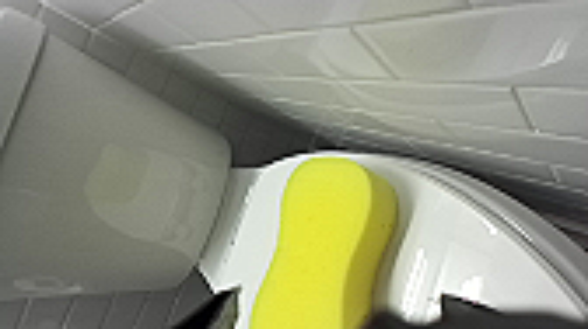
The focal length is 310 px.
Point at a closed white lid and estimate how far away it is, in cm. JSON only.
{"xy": [456, 253], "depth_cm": 27.8}
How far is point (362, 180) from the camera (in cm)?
30.2
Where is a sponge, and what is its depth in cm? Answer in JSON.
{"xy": [327, 236], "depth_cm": 30.8}
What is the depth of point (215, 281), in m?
0.561
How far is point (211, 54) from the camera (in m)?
0.411
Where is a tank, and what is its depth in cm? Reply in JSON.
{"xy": [106, 183], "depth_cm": 45.8}
